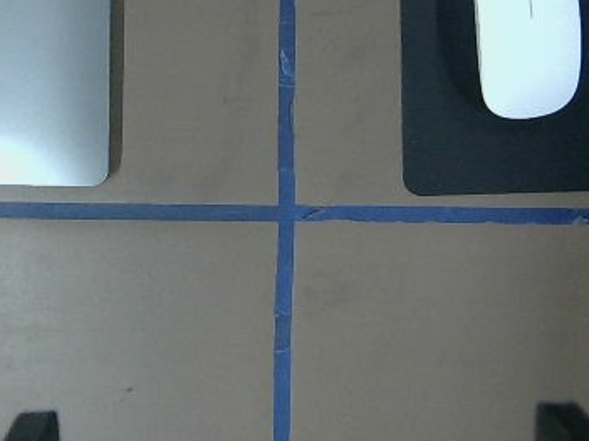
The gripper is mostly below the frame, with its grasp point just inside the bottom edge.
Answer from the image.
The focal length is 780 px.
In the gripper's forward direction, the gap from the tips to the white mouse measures 0.293 meters.
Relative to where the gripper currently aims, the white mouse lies 0.152 meters to the right and 0.095 meters up.
